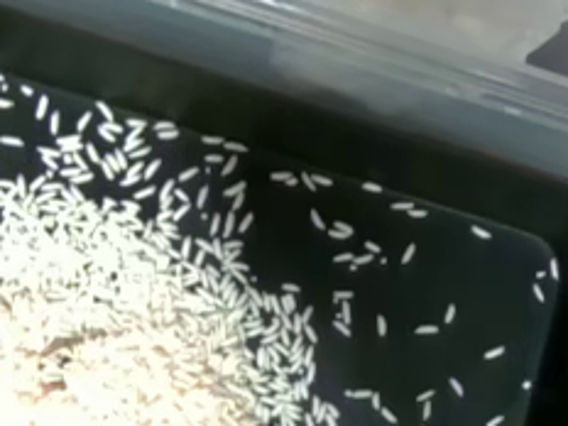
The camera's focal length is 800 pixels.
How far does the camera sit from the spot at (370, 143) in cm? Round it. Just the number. 24
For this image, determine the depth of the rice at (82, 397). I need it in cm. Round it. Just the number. 25
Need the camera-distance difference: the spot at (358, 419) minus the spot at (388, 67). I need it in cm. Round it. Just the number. 9
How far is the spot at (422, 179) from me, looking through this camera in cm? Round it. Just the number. 25
